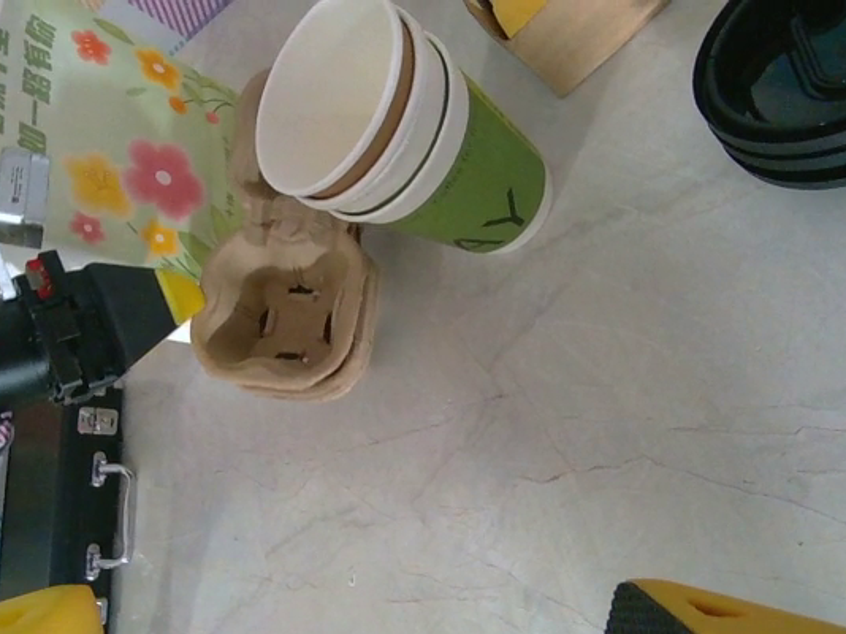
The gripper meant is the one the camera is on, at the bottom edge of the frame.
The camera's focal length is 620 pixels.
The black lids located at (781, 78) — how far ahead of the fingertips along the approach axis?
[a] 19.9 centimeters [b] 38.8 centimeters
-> [a] 19.9 centimeters
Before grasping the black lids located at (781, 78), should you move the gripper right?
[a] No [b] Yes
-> [b] Yes
